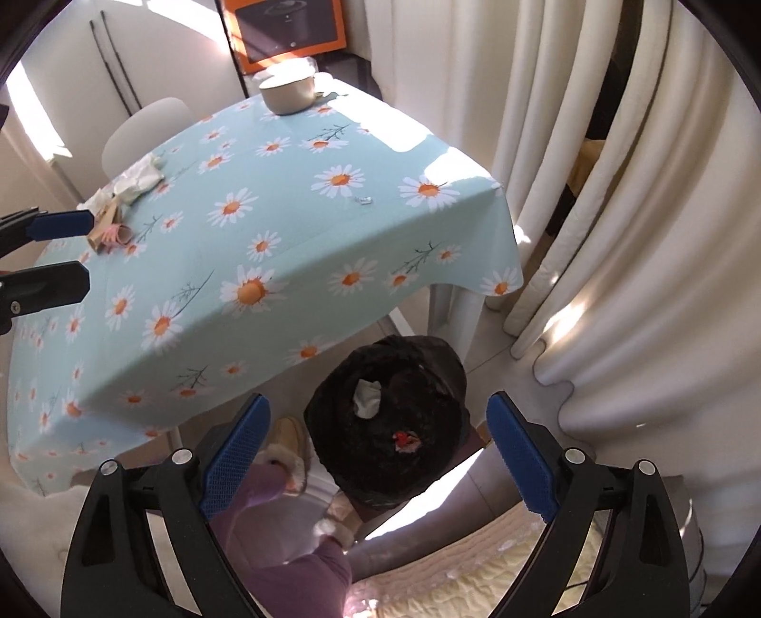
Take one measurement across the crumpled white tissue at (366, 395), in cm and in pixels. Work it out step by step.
Physical size ≈ 7.7 cm
Edge pixels: (363, 419), (369, 381)
Size in the image = √((369 - 363)² + (419 - 381)²) = 38 px
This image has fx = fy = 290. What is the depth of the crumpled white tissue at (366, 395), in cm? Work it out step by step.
Depth = focal length × physical size / size in the image = 290 × 7.7 / 38 = 58.8 cm
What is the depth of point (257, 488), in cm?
56.9
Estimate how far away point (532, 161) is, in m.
0.516
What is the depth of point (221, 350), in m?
0.278
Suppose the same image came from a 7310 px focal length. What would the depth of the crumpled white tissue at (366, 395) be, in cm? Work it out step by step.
Depth = focal length × physical size / size in the image = 7310 × 7.7 / 38 = 1481.2 cm
